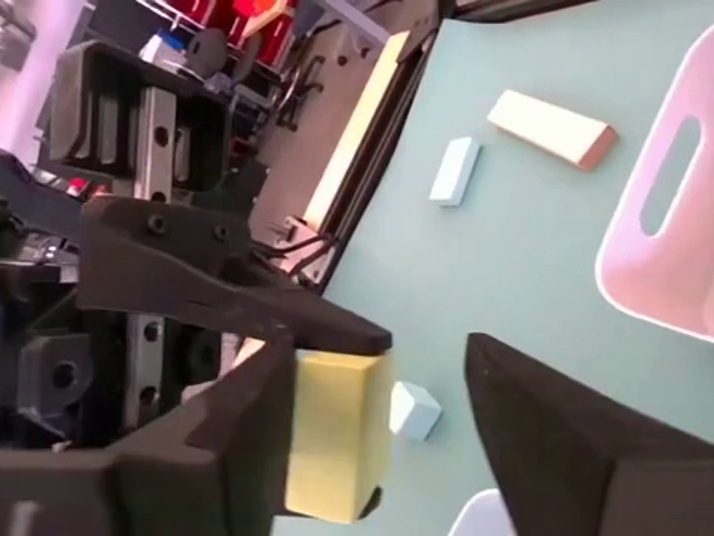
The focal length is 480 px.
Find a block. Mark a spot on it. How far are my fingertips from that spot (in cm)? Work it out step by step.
Where the fingertips would meet: at (379, 352), depth ≈ 10.9 cm
Block: at (414, 407), depth ≈ 35.7 cm
Ahead = object depth - fingertip depth = 35.7 - 10.9 = 24.8 cm
Right of the fingertips ≈ 5.0 cm
Down from the fingertips ≈ 8.3 cm
Straight-line distance = sqrt(ahead^2 + right^2 + down^2) = sqrt(24.8^2 + 5.0^2 + 8.3^2) = 26.6 cm
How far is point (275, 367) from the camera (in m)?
0.085
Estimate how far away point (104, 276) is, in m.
0.123
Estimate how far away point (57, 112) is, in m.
0.132
